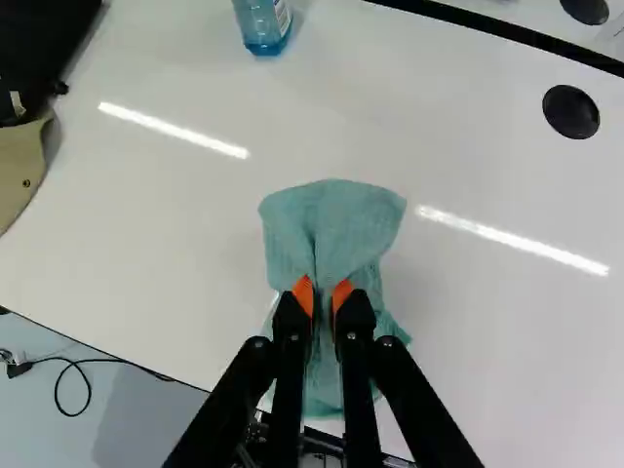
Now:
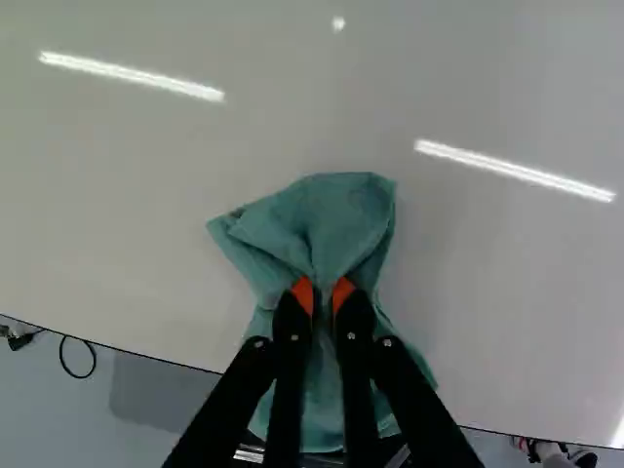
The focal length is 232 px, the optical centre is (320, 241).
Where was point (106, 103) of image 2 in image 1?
[220, 203]
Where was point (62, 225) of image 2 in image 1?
[171, 283]
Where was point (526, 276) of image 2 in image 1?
[510, 350]
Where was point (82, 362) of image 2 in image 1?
[75, 399]
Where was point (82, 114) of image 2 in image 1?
[202, 208]
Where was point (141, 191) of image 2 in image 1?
[236, 264]
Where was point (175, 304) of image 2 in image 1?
hidden
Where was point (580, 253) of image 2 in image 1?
[550, 336]
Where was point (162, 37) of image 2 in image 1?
[265, 166]
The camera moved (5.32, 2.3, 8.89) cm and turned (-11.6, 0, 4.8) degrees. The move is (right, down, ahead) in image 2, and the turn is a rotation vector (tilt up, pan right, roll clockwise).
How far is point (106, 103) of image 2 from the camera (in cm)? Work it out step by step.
Same point in image 1: (220, 203)
Lens distortion: small
With the camera's turn undone = (220, 203) rotated by (11.6, 0, -4.8) degrees = (210, 162)
Shift in x = 210 - 106 = 104 px
Pixels from centre = 210 - 320 = -110 px
Depth = (focal length * move right - pixels from centre * move ahead) / shift = (232 * 5.32 - (-110) * 8.89) / 104 = (1234.24 - (-977.9)) / 104 = 2212.14 / 104 = 21.3 cm
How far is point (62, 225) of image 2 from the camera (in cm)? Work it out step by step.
Same point in image 1: (171, 283)
Lens distortion: too large to triangulate
Estimated depth: about 20.9 cm
